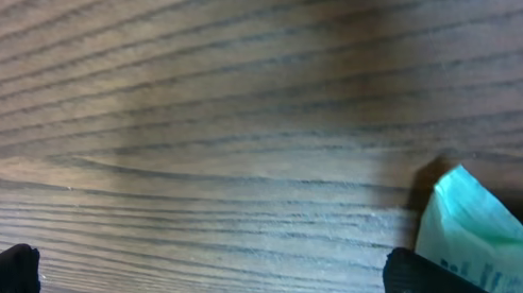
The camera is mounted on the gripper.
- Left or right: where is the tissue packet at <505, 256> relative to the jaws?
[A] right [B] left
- [A] right
